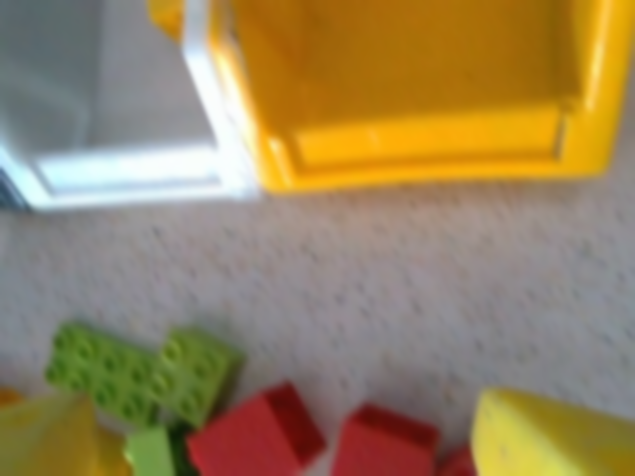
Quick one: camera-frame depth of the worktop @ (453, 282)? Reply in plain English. Roughly 21.8 cm.
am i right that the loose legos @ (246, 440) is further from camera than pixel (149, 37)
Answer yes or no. No
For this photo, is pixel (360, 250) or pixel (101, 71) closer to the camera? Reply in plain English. Pixel (360, 250) is closest.
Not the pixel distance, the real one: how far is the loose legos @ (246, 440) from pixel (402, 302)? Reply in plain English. 8.1 cm or so.
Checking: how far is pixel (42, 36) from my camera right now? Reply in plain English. I'd say 24.0 cm.
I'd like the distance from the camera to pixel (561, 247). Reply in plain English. Somewhere near 20.8 cm.
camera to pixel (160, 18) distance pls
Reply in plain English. Looks like 23.3 cm.
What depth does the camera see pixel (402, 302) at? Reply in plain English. The depth is 22.3 cm.
